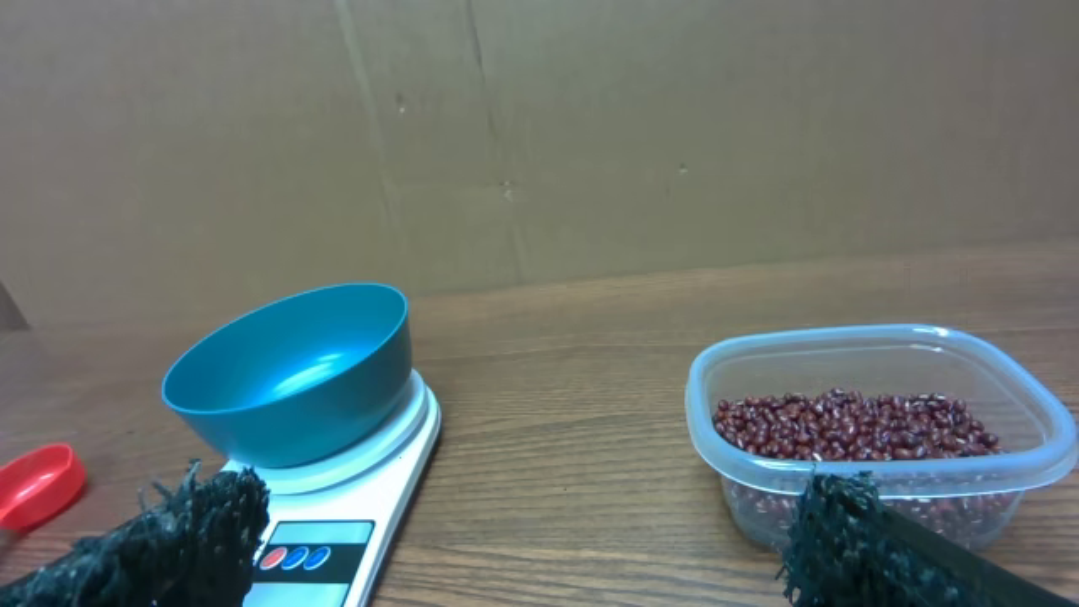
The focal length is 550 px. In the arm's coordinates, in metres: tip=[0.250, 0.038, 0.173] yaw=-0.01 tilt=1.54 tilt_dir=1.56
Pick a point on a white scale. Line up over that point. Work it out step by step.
White scale: at (343, 496)
Where the gripper would land: below the image
Gap right in the image ≈ -0.153 m
Gap up in the image ≈ 0.184 m
Image right, in the arm's axes = (cos(yaw), sin(yaw)) = (cos(-0.01), sin(-0.01)) = (1.000, -0.010)
Image up, in the arm's axes = (-sin(yaw), cos(yaw)) = (0.010, 1.000)
Move = gap right × image right + gap up × image up = -0.153 × (1.000, -0.010) + 0.184 × (0.010, 1.000) = (-0.151, 0.186) m
Target = tip + move = (0.250, 0.038) + (-0.151, 0.186) = (0.099, 0.224) m
Distance to move = √((-0.151)² + 0.186²) = 0.240 m
Lined up already (within 0.02 m)? 0.240 ≥ 0.02, so no
